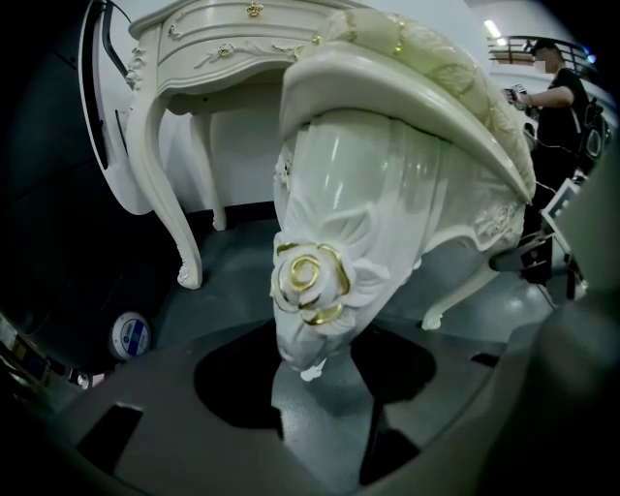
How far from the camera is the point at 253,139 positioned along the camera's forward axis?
0.487 meters

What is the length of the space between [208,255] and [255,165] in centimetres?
42.4

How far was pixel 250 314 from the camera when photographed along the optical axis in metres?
0.368

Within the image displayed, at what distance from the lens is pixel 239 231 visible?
65.9 cm

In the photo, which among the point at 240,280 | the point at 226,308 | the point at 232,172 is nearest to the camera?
the point at 226,308

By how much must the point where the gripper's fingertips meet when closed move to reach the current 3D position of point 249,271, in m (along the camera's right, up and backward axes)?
(-0.224, -0.031, -0.373)

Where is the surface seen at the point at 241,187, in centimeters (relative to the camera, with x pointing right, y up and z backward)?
(-31.5, 27.1, -59.6)

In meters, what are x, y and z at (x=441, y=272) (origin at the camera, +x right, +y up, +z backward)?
(0.565, -0.110, -0.510)

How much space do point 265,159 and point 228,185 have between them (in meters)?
0.206

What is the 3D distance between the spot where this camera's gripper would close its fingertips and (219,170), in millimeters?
697

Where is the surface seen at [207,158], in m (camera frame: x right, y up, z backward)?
(-0.375, 0.323, -0.415)

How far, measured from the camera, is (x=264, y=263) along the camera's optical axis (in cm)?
51.9

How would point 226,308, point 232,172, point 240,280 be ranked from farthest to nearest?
1. point 232,172
2. point 240,280
3. point 226,308

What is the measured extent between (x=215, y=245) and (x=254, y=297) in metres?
0.339

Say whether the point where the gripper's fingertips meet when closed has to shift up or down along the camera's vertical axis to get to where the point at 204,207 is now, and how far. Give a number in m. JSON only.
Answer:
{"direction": "up", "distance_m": 0.243}

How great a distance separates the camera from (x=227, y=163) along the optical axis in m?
0.518

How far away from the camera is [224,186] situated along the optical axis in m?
0.572

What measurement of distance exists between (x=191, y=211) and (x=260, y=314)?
24.14 inches

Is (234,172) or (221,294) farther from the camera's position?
(234,172)

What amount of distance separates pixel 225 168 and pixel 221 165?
2.1 centimetres

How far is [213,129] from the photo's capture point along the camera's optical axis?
0.418 m

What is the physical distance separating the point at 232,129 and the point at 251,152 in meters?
0.124

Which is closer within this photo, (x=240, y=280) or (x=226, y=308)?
(x=226, y=308)

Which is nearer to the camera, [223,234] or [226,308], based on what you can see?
[226,308]

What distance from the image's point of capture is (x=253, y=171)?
1.859 feet

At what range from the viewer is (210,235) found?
0.618 meters
